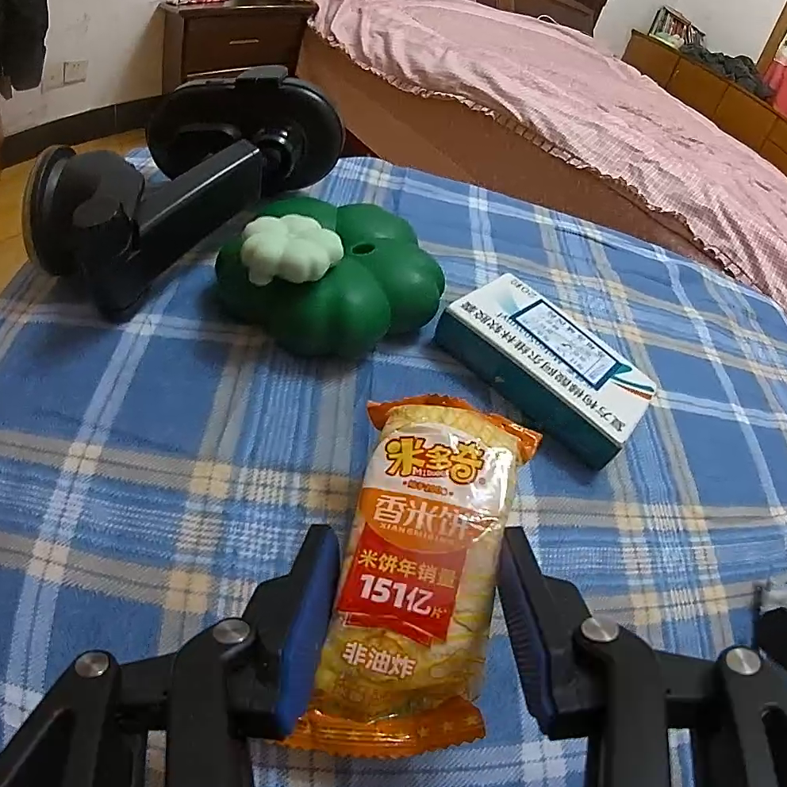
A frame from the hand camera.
> Coming at the black suction-cup phone mount from the same side as the orange rice-cracker packet at <428, 572>: is that the right or left in the camera image?
Right.
> In a re-render with exponential distance fog, which would show stronger contrast, the black suction-cup phone mount or the orange rice-cracker packet at <428, 572>?
The orange rice-cracker packet.
